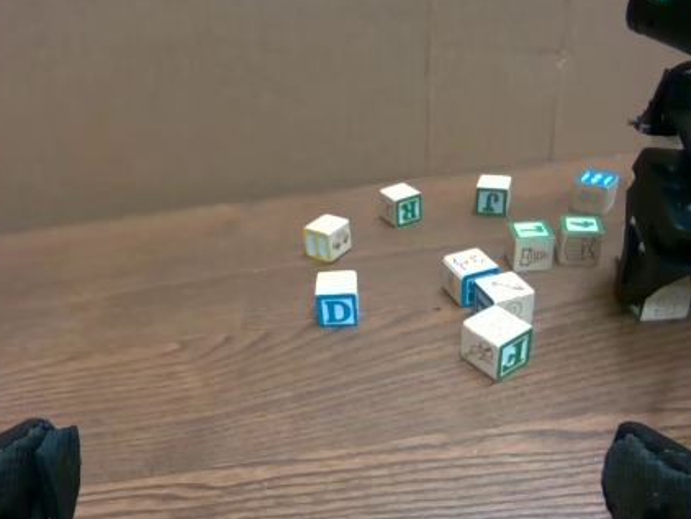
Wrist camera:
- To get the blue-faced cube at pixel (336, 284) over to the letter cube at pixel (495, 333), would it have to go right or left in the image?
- Right
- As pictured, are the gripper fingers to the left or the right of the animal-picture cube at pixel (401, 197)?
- Left
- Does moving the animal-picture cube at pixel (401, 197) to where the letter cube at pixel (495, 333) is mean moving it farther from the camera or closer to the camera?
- Closer
